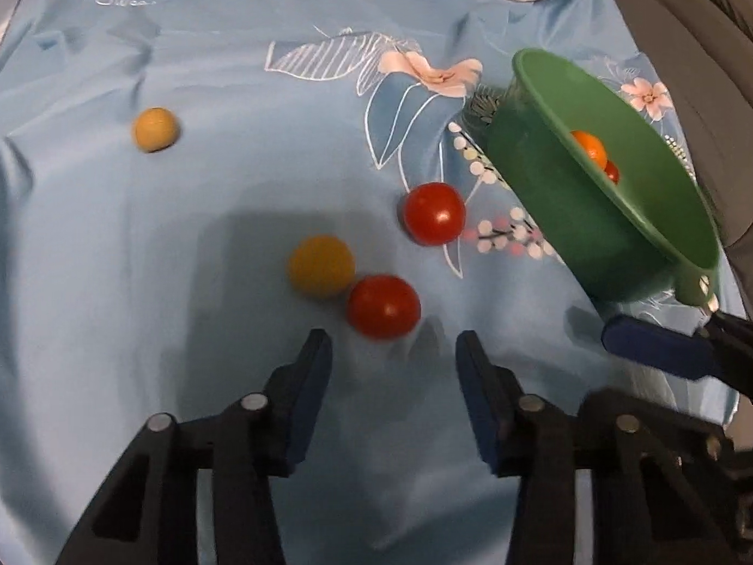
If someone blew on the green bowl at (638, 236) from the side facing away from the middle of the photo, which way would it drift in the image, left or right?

left

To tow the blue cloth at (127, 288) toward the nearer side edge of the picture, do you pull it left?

yes

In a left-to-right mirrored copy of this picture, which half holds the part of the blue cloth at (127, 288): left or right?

right

